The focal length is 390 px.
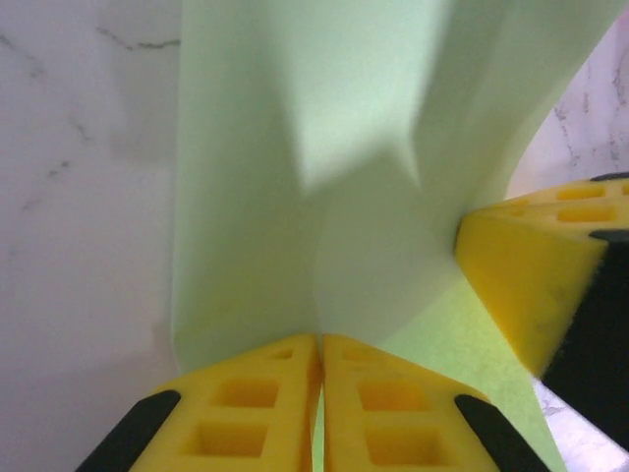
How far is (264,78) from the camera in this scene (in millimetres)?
72

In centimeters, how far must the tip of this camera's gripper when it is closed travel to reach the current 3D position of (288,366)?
2.4

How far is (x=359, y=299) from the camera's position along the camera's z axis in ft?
0.314

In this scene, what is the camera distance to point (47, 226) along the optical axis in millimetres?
60

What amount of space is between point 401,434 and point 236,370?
0.103ft

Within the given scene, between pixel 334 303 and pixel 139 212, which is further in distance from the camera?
pixel 334 303

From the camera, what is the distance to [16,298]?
6.1 centimetres

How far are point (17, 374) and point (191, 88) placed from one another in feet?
0.183

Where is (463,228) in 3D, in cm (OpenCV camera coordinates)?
(4.1, -0.2, 10.4)

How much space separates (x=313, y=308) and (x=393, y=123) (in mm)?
46

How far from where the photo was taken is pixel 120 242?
0.217 feet

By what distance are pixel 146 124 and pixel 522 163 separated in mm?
103

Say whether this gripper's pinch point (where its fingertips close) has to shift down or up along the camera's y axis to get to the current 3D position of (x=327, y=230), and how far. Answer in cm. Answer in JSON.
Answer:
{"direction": "up", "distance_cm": 3.1}

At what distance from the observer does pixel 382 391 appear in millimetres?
70

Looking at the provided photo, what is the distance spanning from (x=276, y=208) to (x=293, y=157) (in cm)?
1.1

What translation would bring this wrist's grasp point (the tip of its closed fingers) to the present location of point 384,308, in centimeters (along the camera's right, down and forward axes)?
(1.8, -1.0, 0.5)

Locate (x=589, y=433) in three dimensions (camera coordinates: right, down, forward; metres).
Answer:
(0.136, 0.098, 0.188)

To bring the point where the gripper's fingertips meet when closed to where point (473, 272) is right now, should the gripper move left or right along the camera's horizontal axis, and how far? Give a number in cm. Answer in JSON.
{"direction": "right", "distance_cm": 4.1}

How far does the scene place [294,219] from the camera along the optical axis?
0.266ft

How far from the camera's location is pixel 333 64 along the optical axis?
0.255 ft

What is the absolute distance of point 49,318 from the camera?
6.3 centimetres

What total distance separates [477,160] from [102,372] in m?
0.101

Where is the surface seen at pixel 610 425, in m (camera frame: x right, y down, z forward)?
(0.060, 0.038, 0.076)

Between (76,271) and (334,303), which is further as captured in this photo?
(334,303)
